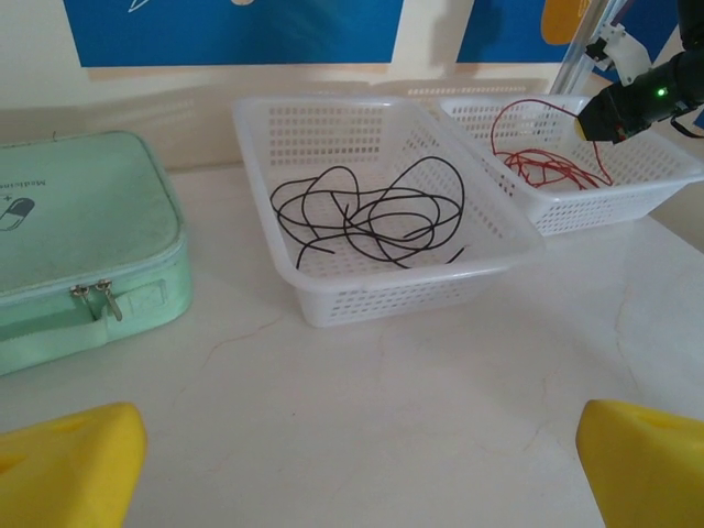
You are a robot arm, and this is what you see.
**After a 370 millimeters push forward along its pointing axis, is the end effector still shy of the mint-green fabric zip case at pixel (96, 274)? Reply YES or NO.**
NO.

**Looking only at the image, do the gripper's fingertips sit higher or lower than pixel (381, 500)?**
Higher.

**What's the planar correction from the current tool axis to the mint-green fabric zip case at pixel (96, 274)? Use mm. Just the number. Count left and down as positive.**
+199, +78

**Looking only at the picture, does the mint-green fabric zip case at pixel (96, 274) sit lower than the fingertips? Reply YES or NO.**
NO.

